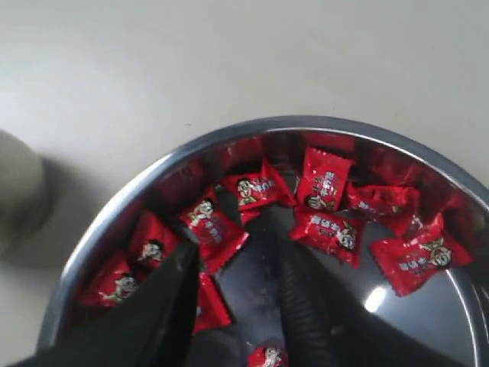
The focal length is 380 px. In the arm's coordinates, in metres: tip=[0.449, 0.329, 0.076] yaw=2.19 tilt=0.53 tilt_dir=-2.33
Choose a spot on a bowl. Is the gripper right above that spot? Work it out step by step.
Bowl: pixel (99, 238)
Where the gripper would land: (256, 252)
Offset right in the image ≈ -0.071 m
Offset up in the image ≈ 0.007 m
Image right, in the arm's axes = (cos(yaw), sin(yaw)) = (cos(2.19), sin(2.19)) = (-0.580, 0.814)
Image up, in the arm's axes = (-sin(yaw), cos(yaw)) = (-0.814, -0.580)
Move = offset right · image right + offset up · image up = -0.071 · (-0.580, 0.814) + 0.007 · (-0.814, -0.580) = (0.035, -0.062) m
Target = tip + move = (0.449, 0.329) + (0.035, -0.062) = (0.484, 0.267) m
Length of the move = √(0.035² + (-0.062)²) = 0.071 m
Lined up (within 0.02 m)? 0.071 ≥ 0.02, so no
